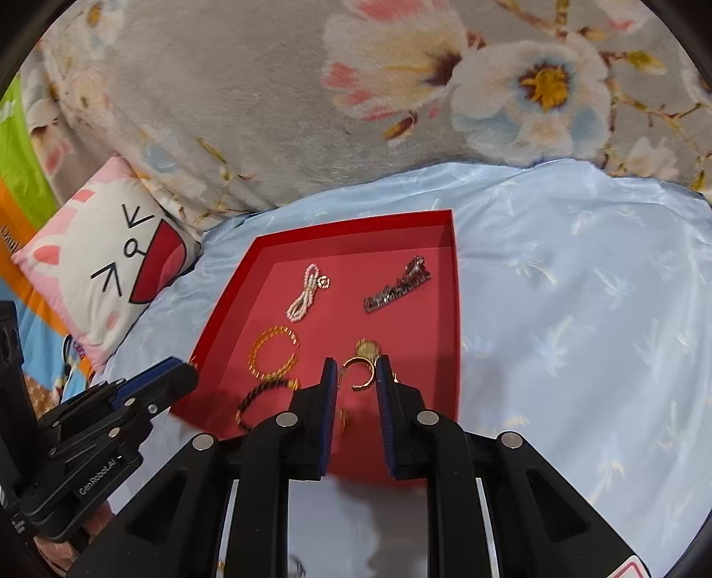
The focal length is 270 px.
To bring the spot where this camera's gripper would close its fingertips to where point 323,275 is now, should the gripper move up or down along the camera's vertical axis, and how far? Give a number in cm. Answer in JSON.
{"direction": "up", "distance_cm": 6.2}

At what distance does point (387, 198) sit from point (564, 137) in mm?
268

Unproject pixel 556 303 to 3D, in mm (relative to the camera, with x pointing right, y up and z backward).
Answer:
(177, -5, -199)

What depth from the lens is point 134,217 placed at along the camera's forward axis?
403 mm

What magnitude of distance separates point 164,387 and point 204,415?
0.149 meters

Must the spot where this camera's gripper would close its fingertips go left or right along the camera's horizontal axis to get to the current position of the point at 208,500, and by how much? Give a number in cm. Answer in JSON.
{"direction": "left", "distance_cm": 3.9}

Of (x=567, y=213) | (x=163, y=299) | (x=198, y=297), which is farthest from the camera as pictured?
(x=163, y=299)

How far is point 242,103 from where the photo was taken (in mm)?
281

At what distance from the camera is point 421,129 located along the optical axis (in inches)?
11.65

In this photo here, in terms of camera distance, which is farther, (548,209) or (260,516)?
(548,209)

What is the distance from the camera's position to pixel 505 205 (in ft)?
0.846

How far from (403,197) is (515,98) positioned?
0.665 ft

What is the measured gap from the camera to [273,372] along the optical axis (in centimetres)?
25.2

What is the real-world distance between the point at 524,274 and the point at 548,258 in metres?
0.032

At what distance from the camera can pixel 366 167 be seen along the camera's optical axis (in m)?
0.370

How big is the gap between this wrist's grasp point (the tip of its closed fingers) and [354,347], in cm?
11.9

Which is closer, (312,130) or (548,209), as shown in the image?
(548,209)

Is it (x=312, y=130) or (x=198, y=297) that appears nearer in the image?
(x=312, y=130)

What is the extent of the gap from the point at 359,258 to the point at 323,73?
23.6cm

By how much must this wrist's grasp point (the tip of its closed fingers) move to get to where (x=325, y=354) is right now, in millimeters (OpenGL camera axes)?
(-32, -16, -123)

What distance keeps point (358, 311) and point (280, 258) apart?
15.1cm

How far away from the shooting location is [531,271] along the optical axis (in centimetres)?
22.7

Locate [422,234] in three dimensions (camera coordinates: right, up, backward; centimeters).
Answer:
(6.9, 6.9, -28.4)

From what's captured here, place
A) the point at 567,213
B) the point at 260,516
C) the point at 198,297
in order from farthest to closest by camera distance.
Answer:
1. the point at 198,297
2. the point at 567,213
3. the point at 260,516

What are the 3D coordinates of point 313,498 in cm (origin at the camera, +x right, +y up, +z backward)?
(-3.3, -15.2, -16.8)

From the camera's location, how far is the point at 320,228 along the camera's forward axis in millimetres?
307

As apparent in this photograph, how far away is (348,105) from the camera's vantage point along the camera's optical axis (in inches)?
11.03
